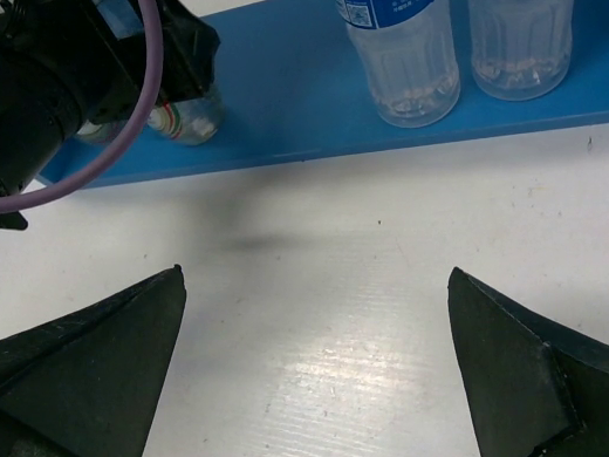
What's the depth of pixel column 535, row 45 in this frame? (in cm) Just the number.

26.7

Camera-to-pixel column 321, row 331 range? (in cm) Just the number.

30.1

Pixel column 403, row 325: less than 10 cm from camera? Reply YES or NO.

NO

